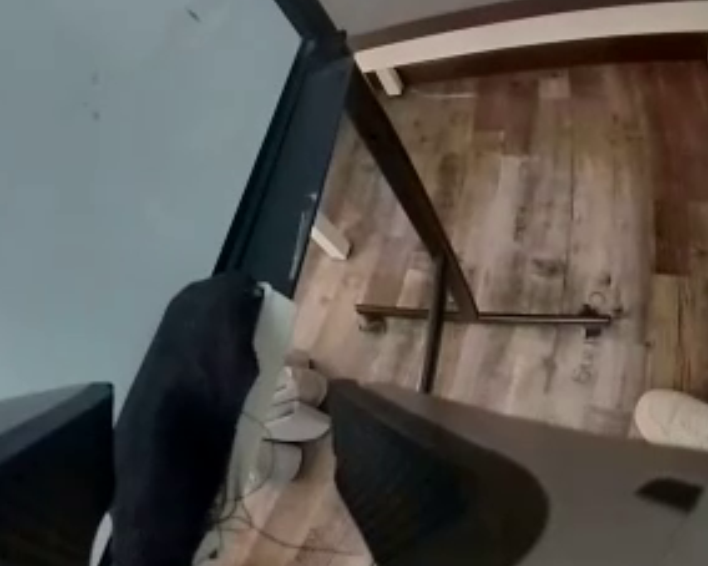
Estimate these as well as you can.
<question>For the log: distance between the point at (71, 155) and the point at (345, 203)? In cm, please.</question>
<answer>115.9</answer>
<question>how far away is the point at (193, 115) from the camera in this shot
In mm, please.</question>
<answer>168</answer>
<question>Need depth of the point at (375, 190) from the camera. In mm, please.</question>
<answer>1221</answer>
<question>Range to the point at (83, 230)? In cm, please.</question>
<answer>12.2</answer>
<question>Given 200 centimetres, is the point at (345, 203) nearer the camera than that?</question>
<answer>Yes</answer>
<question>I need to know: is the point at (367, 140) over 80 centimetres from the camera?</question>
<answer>No</answer>
